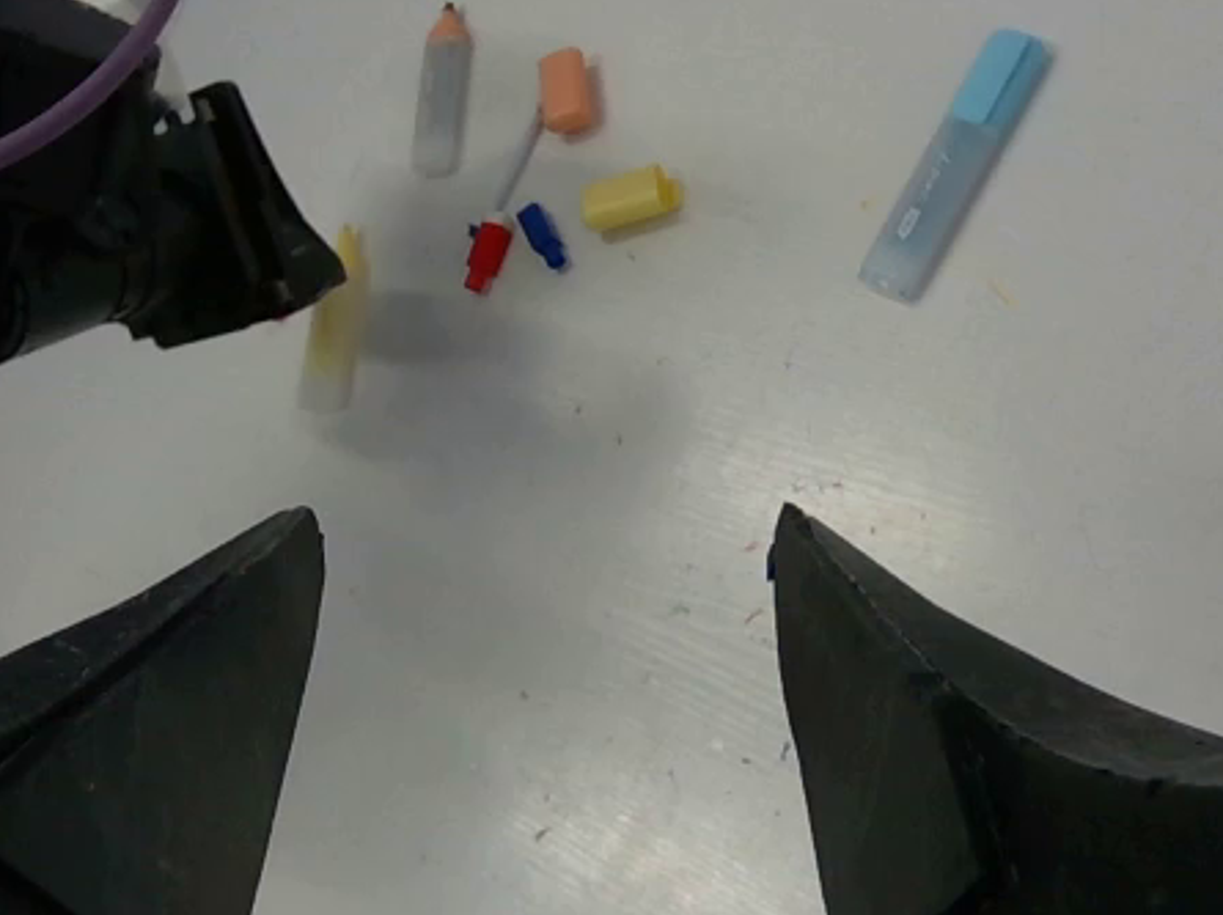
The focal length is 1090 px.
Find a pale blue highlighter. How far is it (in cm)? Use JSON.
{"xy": [1007, 72], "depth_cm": 42.3}
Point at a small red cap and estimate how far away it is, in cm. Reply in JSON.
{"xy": [493, 237], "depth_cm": 52.7}
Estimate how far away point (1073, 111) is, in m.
0.422
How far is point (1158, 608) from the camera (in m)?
0.360
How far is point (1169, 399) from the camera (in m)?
0.377
